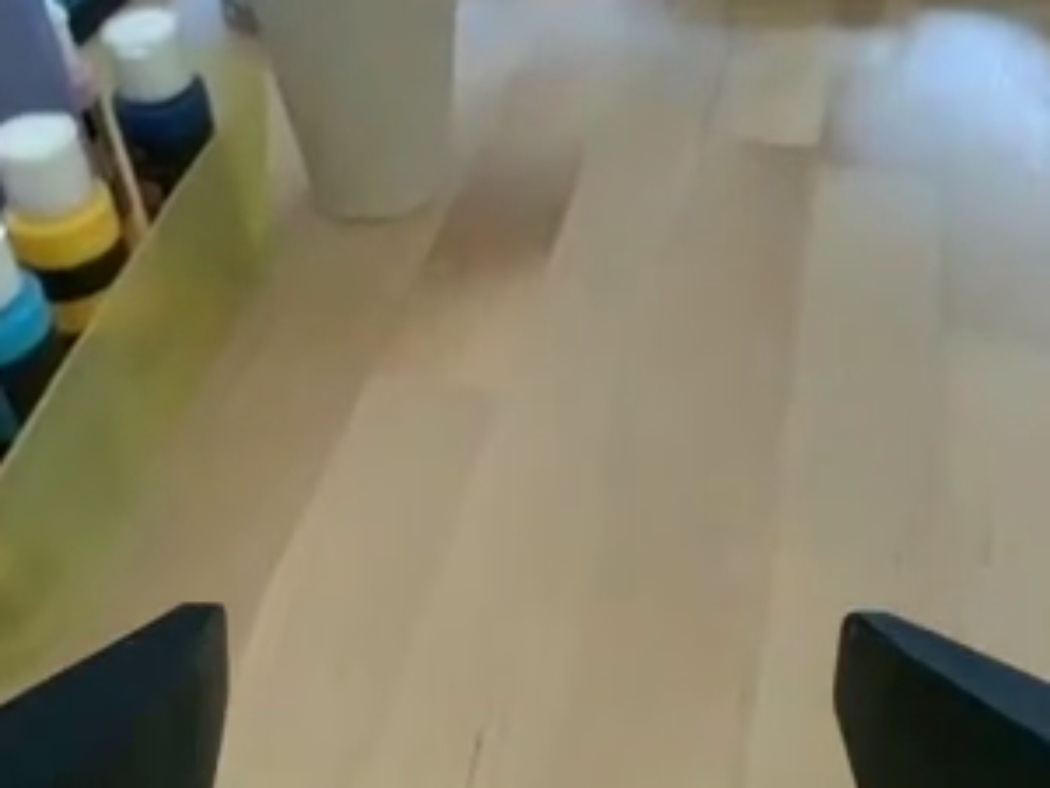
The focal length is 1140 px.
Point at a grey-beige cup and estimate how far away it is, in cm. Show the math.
Location: (355, 22)
Edges: (267, 52), (453, 52)
Apparent size = 453 - 267 = 186 px
Real size ≈ 6.9 cm
Distance from the camera = focal length × real size / apparent size = 1140 × 6.9 / 186 = 42.3 cm
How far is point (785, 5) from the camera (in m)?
0.571
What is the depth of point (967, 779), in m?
0.084
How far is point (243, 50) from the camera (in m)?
0.590
